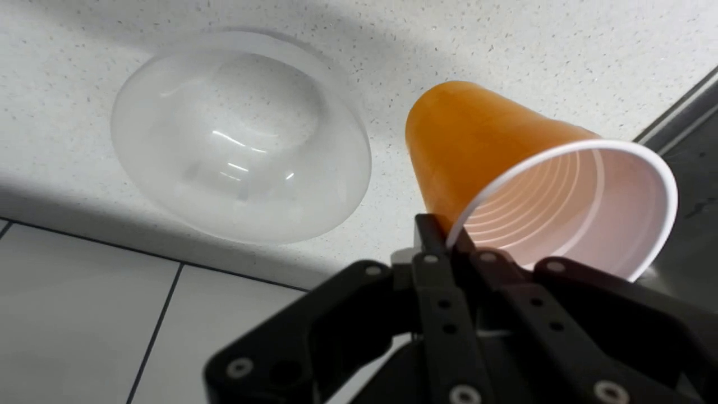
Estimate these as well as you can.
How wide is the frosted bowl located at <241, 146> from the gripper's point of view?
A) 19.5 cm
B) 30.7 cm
A)

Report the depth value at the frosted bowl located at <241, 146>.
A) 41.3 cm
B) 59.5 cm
A)

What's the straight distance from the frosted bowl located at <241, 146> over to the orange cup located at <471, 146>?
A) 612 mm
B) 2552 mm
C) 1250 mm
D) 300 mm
D)

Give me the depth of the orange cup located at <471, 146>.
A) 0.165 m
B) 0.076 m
A)

